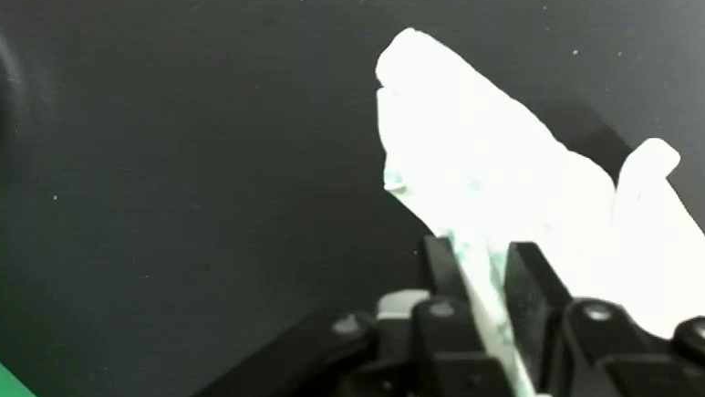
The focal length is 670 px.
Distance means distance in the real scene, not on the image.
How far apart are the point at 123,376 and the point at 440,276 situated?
12.59 inches

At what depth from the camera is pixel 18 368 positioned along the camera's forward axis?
430 millimetres

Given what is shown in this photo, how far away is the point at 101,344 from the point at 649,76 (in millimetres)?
331

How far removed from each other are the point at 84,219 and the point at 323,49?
0.173 meters

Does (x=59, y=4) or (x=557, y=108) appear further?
(x=59, y=4)

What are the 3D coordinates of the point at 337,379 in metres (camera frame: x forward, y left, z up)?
(0.111, 0.002, -0.030)

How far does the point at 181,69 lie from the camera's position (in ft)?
1.084

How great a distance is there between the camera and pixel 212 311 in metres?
0.371

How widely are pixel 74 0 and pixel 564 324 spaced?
300 millimetres

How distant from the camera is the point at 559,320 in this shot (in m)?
0.133

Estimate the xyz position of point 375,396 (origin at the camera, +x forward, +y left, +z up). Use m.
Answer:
(0.120, -0.004, -0.036)

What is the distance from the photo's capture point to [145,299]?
38.2 centimetres

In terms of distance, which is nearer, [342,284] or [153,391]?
[342,284]

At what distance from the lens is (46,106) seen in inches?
14.19

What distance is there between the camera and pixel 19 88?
362 millimetres

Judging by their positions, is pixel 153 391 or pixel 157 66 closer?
pixel 157 66

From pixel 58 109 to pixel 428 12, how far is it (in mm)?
204

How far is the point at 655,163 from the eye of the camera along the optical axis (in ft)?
0.857

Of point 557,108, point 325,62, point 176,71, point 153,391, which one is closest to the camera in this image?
point 557,108

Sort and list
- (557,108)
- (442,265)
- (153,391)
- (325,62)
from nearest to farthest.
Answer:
(442,265) → (557,108) → (325,62) → (153,391)

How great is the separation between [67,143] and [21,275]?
0.315 ft

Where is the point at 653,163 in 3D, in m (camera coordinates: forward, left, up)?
(0.260, -0.118, 0.014)

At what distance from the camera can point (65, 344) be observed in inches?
16.19
